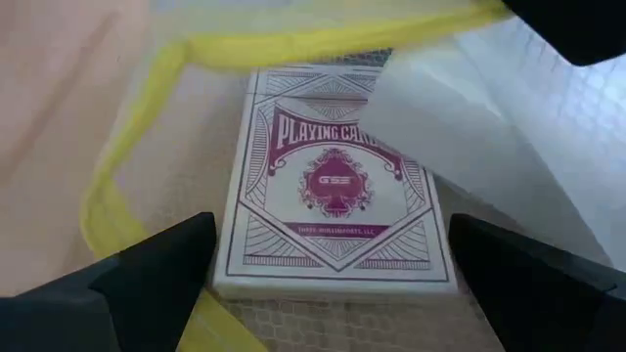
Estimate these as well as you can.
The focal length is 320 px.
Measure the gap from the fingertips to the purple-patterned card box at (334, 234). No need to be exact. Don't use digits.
eight millimetres
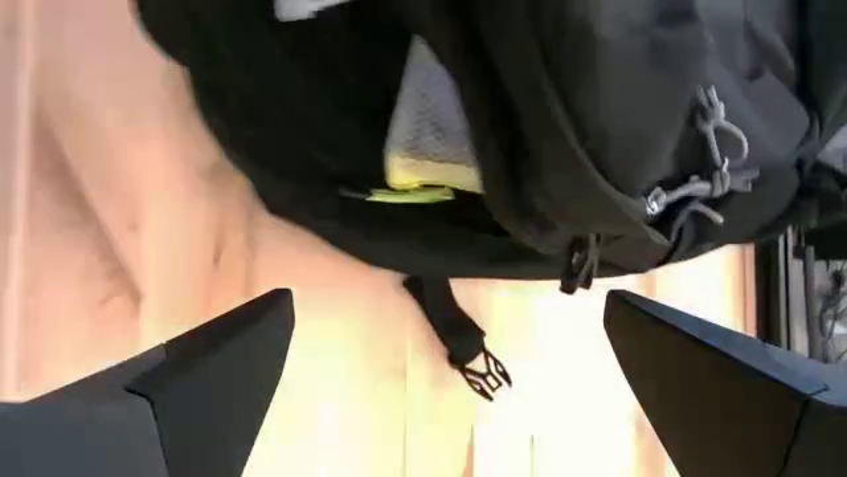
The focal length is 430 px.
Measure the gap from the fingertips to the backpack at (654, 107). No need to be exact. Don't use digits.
eighty-eight millimetres
